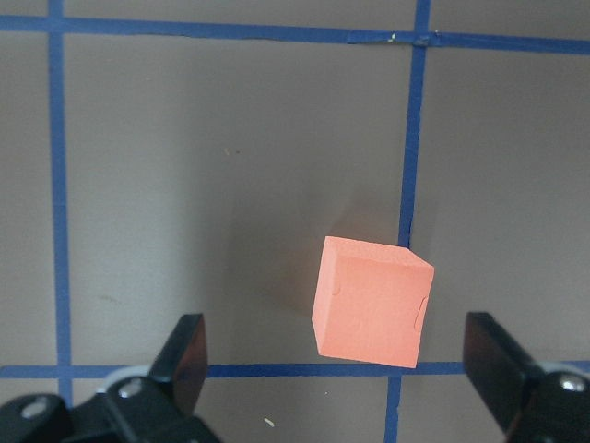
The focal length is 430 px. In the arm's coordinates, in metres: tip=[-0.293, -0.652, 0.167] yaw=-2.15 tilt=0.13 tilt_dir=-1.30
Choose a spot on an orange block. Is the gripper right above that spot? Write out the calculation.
Orange block: pixel (373, 286)
Going straight down, the gripper lands at: (305, 252)
Offset right in the picture ≈ 0.035 m
Offset up in the picture ≈ -0.010 m
Picture right, in the arm's axes = (cos(yaw), sin(yaw)) = (cos(-2.15), sin(-2.15)) = (-0.547, -0.837)
Picture up, in the arm's axes = (-sin(yaw), cos(yaw)) = (0.837, -0.547)
Move = offset right × picture right + offset up × picture up = 0.035 × (-0.547, -0.837) + (-0.010) × (0.837, -0.547) = (-0.028, -0.024) m
New position = tip + move = (-0.293, -0.652) + (-0.028, -0.024) = (-0.321, -0.676) m
Distance to move = √((-0.028)² + (-0.024)²) = 0.037 m
Lined up (within 0.02 m)? 0.037 ≥ 0.02, so no
